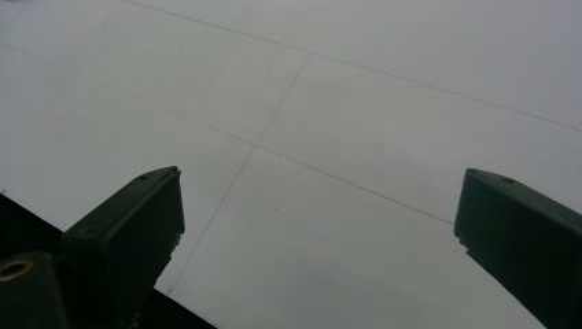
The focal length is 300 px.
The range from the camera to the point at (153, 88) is 24.5 centimetres.
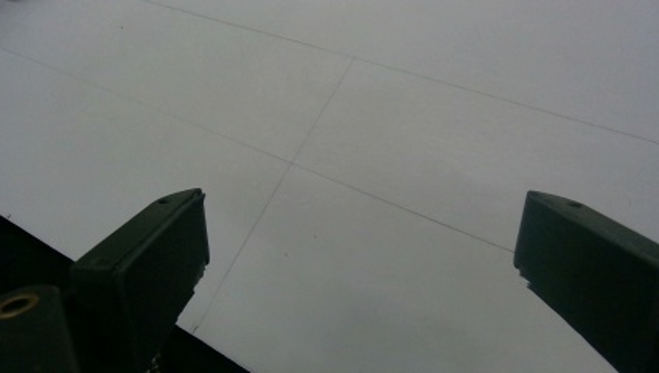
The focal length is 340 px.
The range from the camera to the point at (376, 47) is 24.3 centimetres.
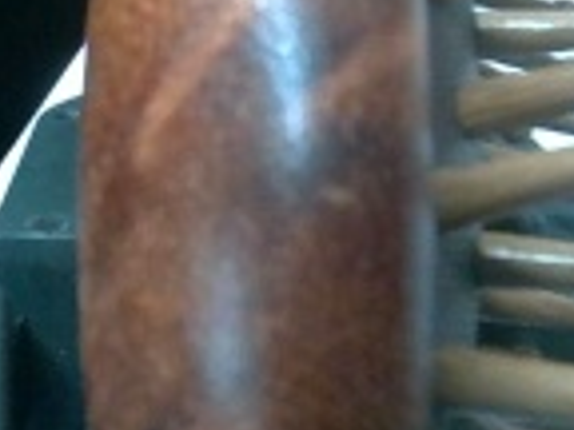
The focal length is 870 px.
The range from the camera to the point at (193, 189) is 5.5 centimetres.
